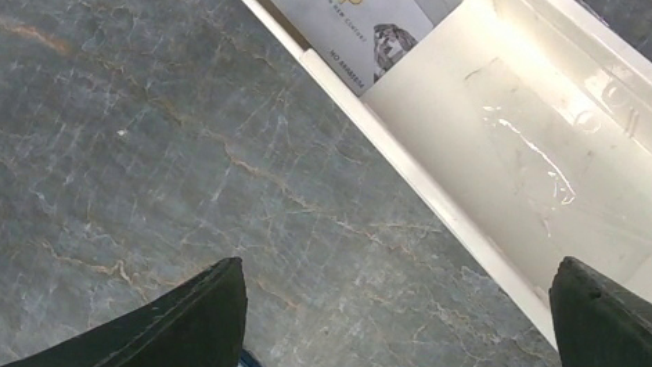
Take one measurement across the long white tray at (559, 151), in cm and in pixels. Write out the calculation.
True size ~ 9.7 cm
Opposite edges: (451, 230), (611, 31)
Size in pixels = sqrt((611 - 451)**2 + (230 - 31)**2) = 255 px
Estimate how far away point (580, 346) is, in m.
0.124
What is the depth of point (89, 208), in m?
0.351
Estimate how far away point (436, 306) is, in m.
0.283
